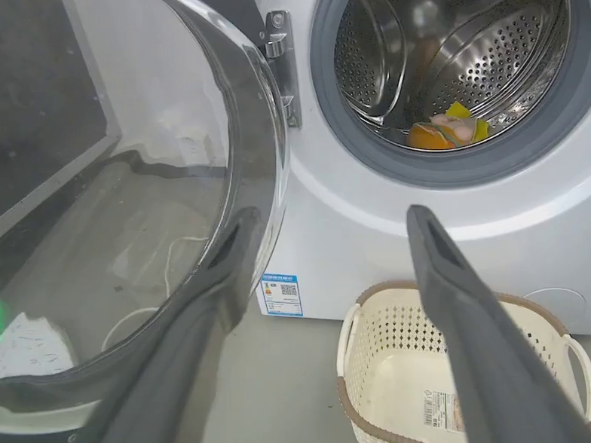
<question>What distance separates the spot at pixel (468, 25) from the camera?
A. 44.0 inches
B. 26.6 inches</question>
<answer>B</answer>
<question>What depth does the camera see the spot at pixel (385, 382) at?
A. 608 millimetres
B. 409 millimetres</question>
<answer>A</answer>
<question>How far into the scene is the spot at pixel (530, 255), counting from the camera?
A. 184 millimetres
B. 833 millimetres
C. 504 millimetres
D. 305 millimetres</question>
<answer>C</answer>
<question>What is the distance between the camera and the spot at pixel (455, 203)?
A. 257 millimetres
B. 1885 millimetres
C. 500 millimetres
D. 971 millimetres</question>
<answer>C</answer>
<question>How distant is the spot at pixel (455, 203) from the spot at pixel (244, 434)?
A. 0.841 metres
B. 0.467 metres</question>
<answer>B</answer>
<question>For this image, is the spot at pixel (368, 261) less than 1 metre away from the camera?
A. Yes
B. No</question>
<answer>A</answer>
